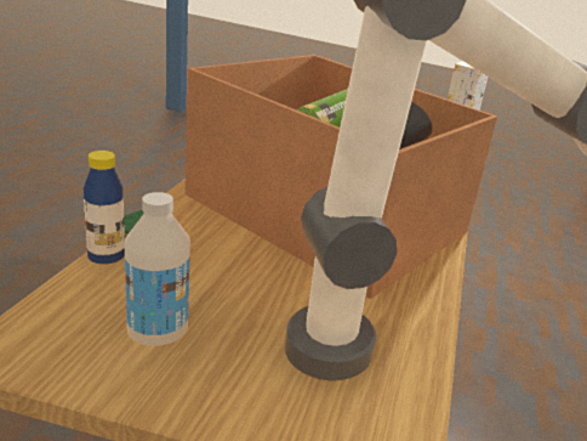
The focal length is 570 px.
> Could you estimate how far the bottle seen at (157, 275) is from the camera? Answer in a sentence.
Measured from the camera, the bottle seen at (157, 275) is 0.641 m away.
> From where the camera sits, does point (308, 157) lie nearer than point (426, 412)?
No.
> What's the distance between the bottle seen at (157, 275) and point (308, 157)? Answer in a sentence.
The bottle seen at (157, 275) and point (308, 157) are 0.269 m apart.
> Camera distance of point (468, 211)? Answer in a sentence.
Looking through the camera, point (468, 211) is about 0.964 m away.
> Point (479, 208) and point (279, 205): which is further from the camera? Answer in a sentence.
Of the pair point (479, 208) and point (279, 205), the one farther out is point (479, 208).
